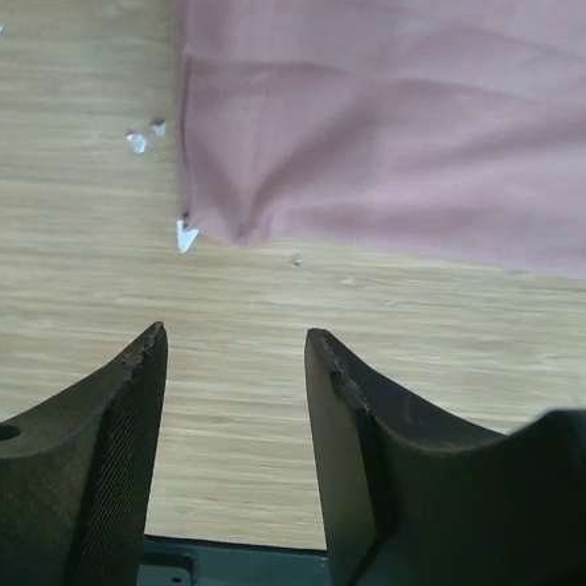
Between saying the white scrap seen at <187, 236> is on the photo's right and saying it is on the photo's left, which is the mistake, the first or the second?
The first.
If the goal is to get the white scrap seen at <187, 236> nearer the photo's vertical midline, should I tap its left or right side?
Left.
